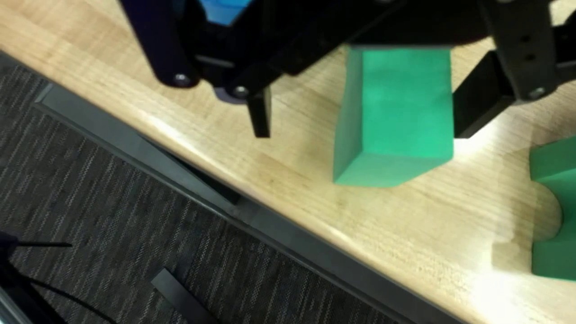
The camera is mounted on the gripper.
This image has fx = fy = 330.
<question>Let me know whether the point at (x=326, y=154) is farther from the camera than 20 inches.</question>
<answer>No.</answer>
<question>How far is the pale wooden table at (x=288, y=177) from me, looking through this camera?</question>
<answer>9.0 inches.</answer>
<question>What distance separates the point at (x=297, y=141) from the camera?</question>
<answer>9.2 inches.</answer>
